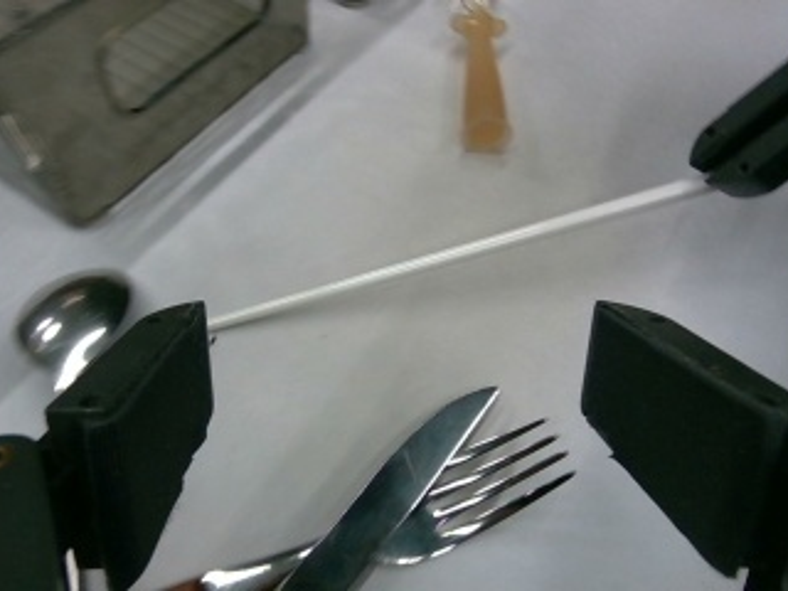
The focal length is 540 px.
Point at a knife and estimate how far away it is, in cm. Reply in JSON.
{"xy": [333, 570], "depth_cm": 14.5}
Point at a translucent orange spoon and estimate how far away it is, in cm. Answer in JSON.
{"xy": [486, 121], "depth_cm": 22.2}
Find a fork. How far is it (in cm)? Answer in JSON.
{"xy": [427, 535], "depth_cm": 15.3}
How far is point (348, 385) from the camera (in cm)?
17.8
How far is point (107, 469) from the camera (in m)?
0.065
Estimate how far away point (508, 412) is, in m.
0.174
